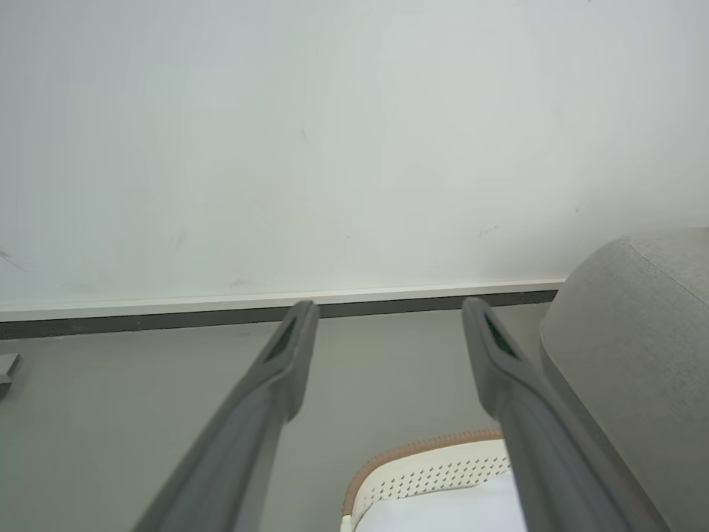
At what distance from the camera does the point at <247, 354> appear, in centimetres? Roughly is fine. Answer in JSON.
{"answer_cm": 70}
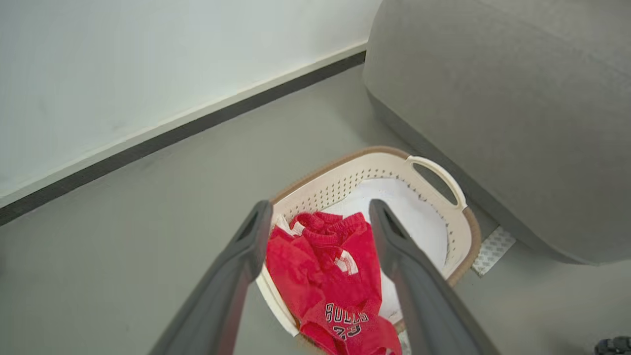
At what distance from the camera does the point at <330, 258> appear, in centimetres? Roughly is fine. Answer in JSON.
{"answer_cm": 39}
